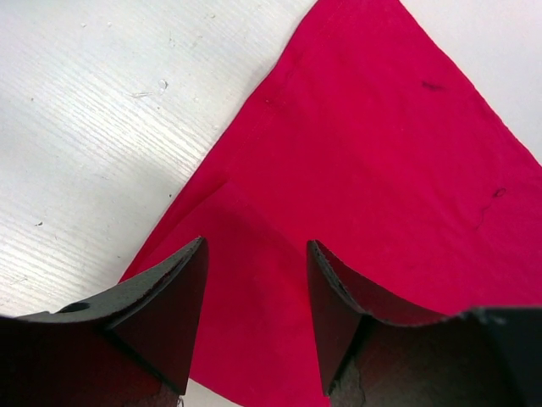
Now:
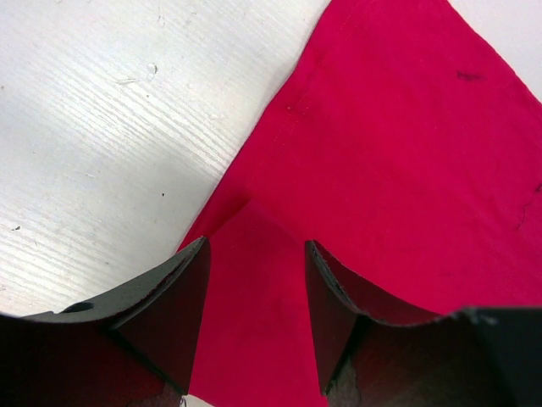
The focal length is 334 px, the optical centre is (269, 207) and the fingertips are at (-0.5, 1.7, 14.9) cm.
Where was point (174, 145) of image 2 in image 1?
[179, 150]
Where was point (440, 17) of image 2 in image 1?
[408, 32]
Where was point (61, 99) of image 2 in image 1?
[82, 110]
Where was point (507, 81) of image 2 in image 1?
[467, 94]
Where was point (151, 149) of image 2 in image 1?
[160, 155]
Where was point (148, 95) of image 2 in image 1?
[159, 107]
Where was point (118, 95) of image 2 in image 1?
[133, 107]
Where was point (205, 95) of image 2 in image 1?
[208, 107]
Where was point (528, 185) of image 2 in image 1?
[487, 190]
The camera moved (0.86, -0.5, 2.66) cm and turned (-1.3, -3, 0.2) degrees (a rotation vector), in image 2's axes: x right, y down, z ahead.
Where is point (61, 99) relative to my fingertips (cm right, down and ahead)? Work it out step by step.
Match in image 1: (82, 110)
Lens distortion: small
Without the rotation = (82, 110) rotated by (1.3, 3, -0.2) degrees = (103, 105)
Disparity in x = 103 - 61 = 42 px
Pixels from centre = 103 - 269 = -166 px
Depth = (focal length × move right - pixels from centre × move ahead) / disparity = (334 × 0.86 - (-166) × 2.66) / 42 = (287.24 - (-441.56)) / 42 = 728.8 / 42 = 17.4 cm
Right of the camera ≈ -11.0 cm
Down from the camera ≈ -5.7 cm
Offset = (right, down, depth) - fingertips = (-11.0, -5.7, 17.4) - (-0.5, 1.7, 14.9) = (-10.5, -7.4, 2.5) cm
Between the fingers? no
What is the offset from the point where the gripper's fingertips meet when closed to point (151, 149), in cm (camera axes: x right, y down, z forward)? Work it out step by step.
Match in image 1: (160, 155)
Lens distortion: small
Without the rotation = (160, 155) rotated by (1.3, 3, -0.2) degrees = (178, 148)
Disparity in x = 178 - 151 = 27 px
Pixels from centre = 178 - 269 = -91 px
Depth = (focal length × move right - pixels from centre × move ahead) / disparity = (334 × 0.86 - (-91) × 2.66) / 27 = (287.24 - (-242.06)) / 27 = 529.3 / 27 = 19.6 cm
Right of the camera = (x - centre x) × depth / focal length = (151 - 269) × 19.6 / 334 = -6.9 cm
Down from the camera = (y - centre y) × depth / focal length = (149 - 207) × 19.6 / 334 = -3.4 cm
Offset = (right, down, depth) - fingertips = (-6.9, -3.4, 19.6) - (-0.5, 1.7, 14.9) = (-6.4, -5.1, 4.7) cm
Between the fingers? no
